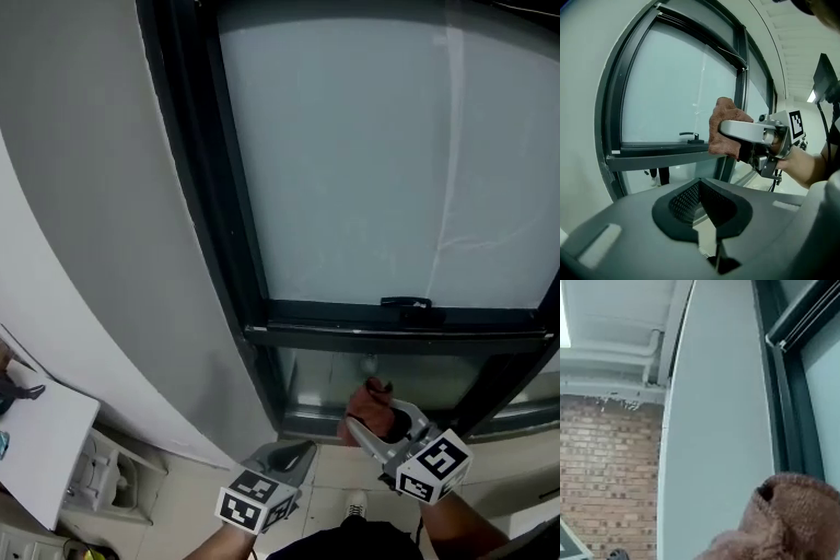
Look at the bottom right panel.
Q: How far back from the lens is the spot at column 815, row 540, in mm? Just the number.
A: 58
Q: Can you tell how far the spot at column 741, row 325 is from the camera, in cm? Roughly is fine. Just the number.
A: 80
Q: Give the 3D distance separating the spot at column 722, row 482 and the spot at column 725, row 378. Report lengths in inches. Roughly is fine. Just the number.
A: 13
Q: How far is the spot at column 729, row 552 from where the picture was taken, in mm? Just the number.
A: 58
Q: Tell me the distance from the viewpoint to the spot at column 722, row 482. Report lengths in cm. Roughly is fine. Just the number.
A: 45
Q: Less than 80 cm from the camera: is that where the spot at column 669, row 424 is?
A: Yes
